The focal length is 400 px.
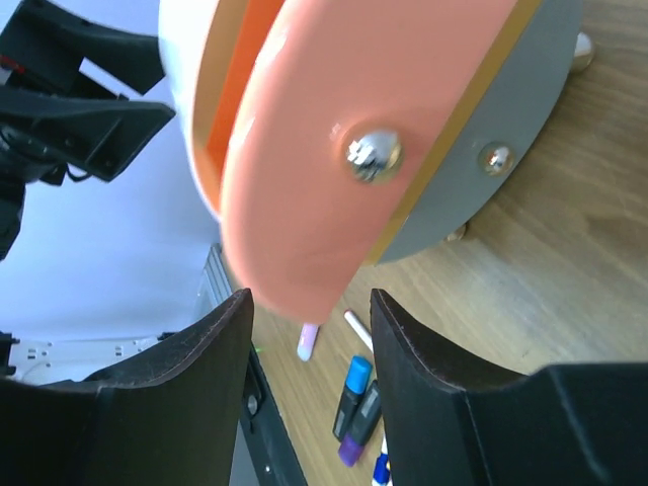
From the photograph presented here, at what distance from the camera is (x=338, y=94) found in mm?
131

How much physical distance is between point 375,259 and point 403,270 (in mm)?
115

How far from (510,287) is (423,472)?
27.2 centimetres

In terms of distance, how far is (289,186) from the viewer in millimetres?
147

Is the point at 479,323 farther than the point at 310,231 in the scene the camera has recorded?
Yes

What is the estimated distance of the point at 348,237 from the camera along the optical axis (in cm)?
17.9

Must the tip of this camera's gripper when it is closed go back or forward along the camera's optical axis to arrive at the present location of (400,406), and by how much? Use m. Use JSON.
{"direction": "back", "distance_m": 0.061}

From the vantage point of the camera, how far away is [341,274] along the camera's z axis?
198 mm

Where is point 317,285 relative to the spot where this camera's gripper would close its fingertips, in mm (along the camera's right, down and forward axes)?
(1, 0, 46)

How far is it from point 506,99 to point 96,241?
2.534 ft

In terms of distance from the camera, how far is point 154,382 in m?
0.067

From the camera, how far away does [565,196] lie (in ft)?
0.930

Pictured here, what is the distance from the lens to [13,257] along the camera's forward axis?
71.5cm

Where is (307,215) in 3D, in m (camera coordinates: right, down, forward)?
(-0.008, -0.012, 0.159)

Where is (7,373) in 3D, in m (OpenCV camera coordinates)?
(-0.401, 0.161, 0.494)

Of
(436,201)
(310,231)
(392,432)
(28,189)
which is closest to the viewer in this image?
(392,432)

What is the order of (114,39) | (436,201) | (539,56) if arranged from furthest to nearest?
1. (114,39)
2. (436,201)
3. (539,56)

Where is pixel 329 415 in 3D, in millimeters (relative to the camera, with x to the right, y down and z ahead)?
(3, 213, 496)

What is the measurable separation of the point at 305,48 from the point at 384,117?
39 mm

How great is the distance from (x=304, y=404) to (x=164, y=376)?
513mm

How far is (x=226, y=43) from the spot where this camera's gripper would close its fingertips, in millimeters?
116

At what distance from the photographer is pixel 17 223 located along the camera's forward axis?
0.376 m

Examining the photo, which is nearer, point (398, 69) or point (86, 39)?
point (398, 69)

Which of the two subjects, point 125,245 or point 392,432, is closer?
point 392,432

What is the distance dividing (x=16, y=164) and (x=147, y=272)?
555 mm

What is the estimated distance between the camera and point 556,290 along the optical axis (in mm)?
284

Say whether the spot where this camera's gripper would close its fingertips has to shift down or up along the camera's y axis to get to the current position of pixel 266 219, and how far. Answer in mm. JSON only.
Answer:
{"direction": "up", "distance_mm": 30}
